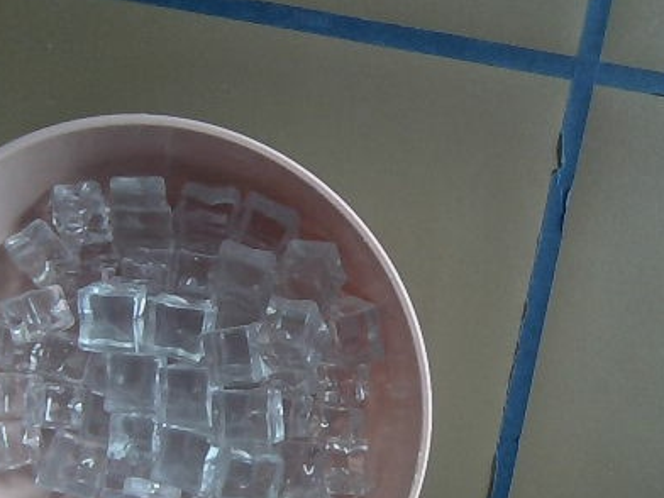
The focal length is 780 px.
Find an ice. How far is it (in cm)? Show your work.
Pixel: (33, 314)
Edge pixels: (5, 325), (66, 304)
Size in pixels = √((66 − 5)² + (325 − 304)²) = 65 px
True size ≈ 2.7 cm
Distance from the camera = focal length × true size ÷ size in pixels = 780 × 2.7 ÷ 65 = 32.4 cm
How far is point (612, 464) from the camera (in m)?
0.368
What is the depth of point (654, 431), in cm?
36.6
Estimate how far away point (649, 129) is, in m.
0.350
